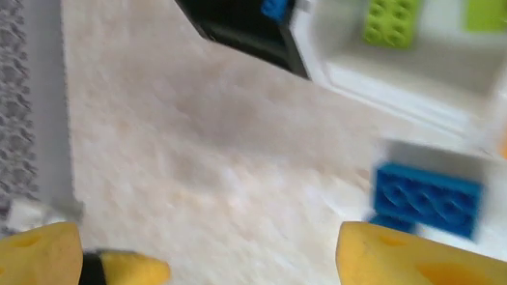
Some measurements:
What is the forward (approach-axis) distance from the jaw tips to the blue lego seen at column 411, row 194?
~131 millimetres

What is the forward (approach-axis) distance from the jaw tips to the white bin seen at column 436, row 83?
~148 millimetres

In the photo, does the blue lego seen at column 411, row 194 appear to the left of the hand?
no

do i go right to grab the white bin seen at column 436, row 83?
yes

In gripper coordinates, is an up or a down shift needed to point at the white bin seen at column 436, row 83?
down

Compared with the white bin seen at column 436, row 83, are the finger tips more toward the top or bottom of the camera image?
bottom

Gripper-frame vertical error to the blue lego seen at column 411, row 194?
down by 98 millimetres

